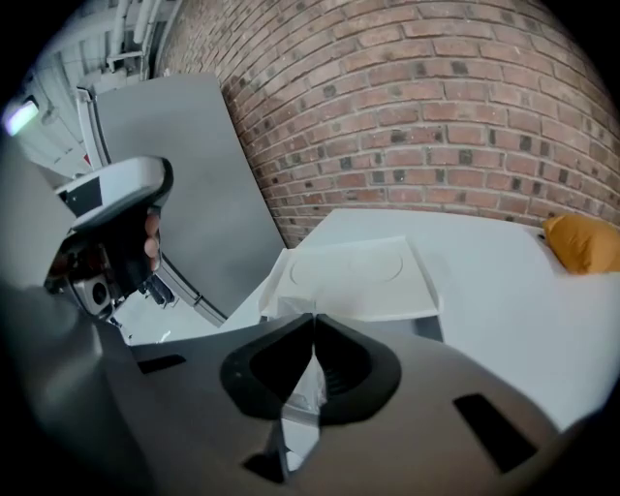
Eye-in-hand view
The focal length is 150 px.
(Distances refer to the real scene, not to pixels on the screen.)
Tell me how far it is between the spot at pixel (271, 133) and the spot at pixel (219, 168). Tell me briefly.
=> Just about 25.5 cm.
Tell me how far it is between the spot at pixel (374, 281) and the spot at pixel (418, 228). Tell me briefly.
=> Just about 28.1 cm.
Tell me how far it is between the spot at pixel (430, 138) and the spot at pixel (377, 169). Tell me briefly.
=> Just about 18.0 cm.
the depth at the spot at pixel (418, 228)? Tell me briefly.
=> Estimated at 35.5 cm.
Estimate the distance from the camera to the spot at pixel (219, 168). Answer in a sentence.
=> That's 48.5 cm.
Distance of the spot at pixel (271, 133) from the lens? Tell me briefly.
=> Around 50.5 cm.
How much distance separates the camera from the spot at pixel (361, 148)? Tell me briefly.
=> Close to 39.3 cm.
